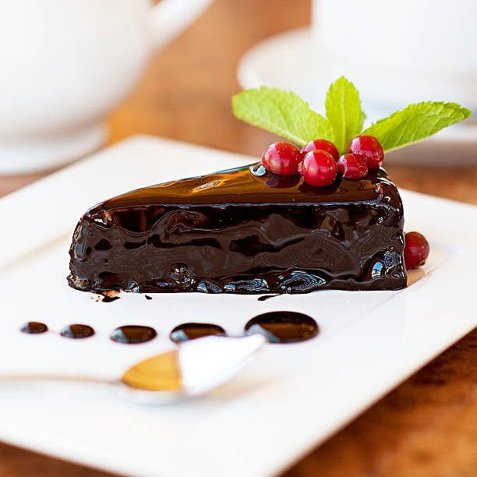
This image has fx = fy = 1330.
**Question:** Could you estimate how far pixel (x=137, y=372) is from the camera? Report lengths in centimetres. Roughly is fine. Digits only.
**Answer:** 32

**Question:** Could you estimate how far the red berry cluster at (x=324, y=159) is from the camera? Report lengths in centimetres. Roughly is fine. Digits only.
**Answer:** 37

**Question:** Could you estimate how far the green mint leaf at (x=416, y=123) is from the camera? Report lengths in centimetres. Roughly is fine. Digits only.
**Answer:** 38

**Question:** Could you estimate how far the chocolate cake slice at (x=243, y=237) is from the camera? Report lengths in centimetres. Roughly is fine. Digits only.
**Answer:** 37

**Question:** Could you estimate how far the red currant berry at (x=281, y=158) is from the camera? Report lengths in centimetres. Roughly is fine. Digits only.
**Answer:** 37

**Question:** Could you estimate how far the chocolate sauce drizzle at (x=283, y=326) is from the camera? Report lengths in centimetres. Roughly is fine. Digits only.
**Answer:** 34

